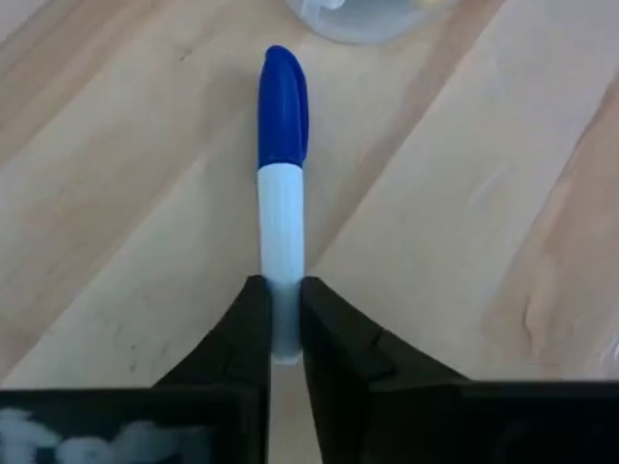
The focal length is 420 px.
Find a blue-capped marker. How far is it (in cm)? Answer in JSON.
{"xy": [284, 98], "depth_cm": 11.0}
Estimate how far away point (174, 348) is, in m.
0.10
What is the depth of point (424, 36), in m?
0.13
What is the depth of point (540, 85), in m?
0.13
